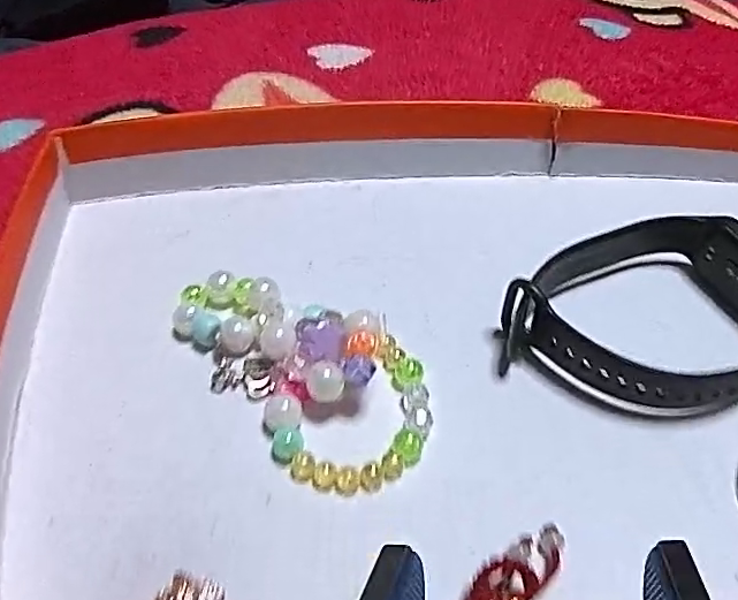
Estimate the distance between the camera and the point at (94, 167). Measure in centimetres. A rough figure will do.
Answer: 24 cm.
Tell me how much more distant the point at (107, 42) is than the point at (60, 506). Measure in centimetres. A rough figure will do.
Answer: 21 cm.
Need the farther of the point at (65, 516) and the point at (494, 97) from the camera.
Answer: The point at (494, 97).
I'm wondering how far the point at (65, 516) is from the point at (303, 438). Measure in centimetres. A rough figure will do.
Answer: 6 cm.
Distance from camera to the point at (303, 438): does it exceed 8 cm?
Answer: Yep.
